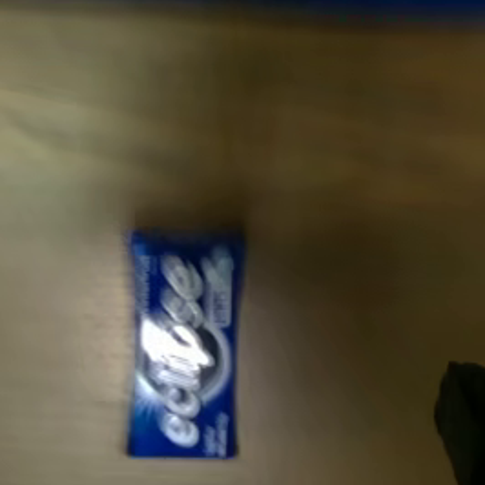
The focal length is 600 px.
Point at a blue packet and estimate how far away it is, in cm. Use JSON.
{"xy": [186, 267], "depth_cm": 17.8}
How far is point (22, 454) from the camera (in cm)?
20.7
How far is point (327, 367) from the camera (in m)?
0.21
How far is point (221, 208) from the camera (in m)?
0.20
